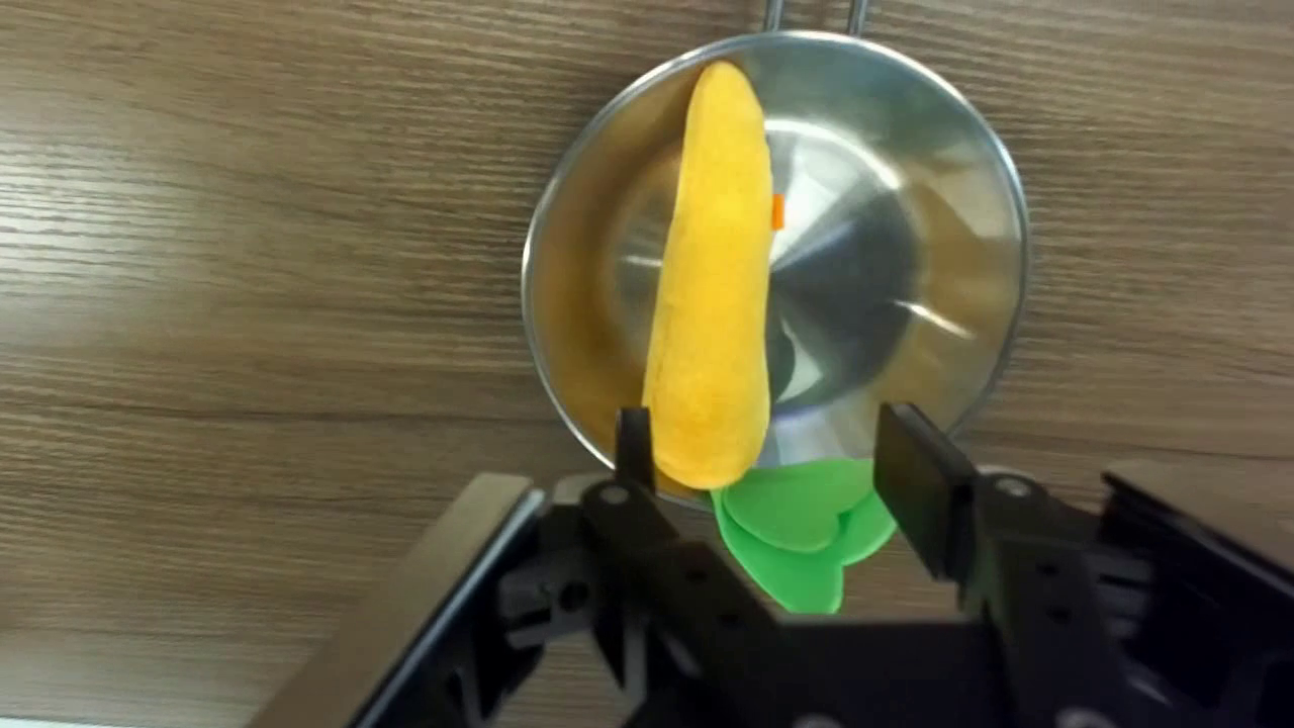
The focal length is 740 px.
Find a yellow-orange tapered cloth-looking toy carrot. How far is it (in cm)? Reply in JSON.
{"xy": [708, 370], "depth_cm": 17.6}
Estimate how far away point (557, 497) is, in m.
0.125
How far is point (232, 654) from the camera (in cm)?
29.3
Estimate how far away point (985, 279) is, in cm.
21.3
